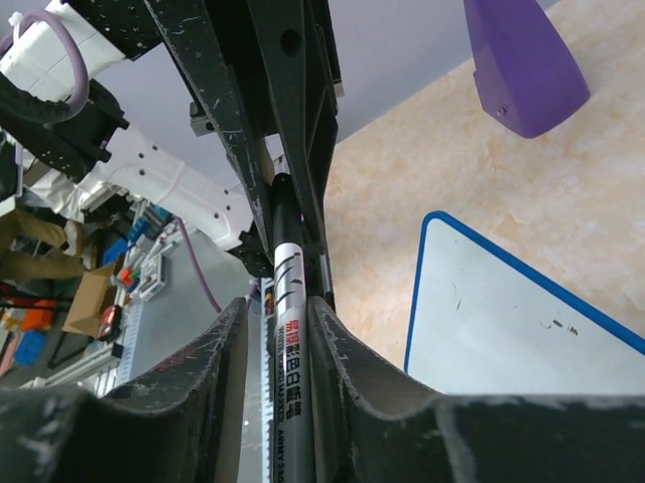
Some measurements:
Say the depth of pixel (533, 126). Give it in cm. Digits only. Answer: 54.5
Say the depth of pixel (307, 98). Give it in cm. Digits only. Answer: 18.4
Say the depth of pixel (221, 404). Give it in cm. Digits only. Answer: 7.1
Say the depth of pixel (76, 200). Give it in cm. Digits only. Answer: 152.4
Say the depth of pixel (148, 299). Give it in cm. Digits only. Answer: 91.5
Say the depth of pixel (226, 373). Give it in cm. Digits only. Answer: 8.0
